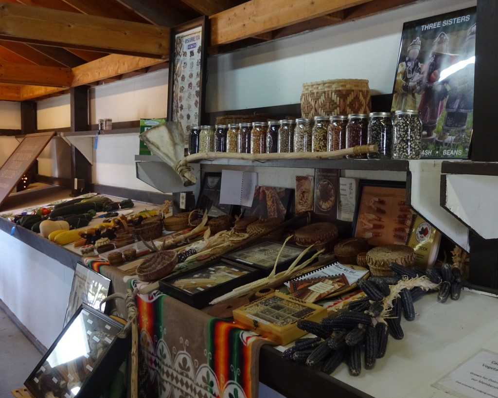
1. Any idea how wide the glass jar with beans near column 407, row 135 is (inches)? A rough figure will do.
About 4 inches, judging by the image.
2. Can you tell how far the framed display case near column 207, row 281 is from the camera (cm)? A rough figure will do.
Maybe 237 centimetres.
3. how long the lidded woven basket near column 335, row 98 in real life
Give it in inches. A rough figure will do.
That's around 11 inches.
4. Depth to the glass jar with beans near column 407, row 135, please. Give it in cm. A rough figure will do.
It's 213 centimetres away.
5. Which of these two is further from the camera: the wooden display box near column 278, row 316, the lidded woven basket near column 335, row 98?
The lidded woven basket is deeper.
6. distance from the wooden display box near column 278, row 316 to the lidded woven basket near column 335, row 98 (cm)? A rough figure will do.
Close to 90 centimetres.
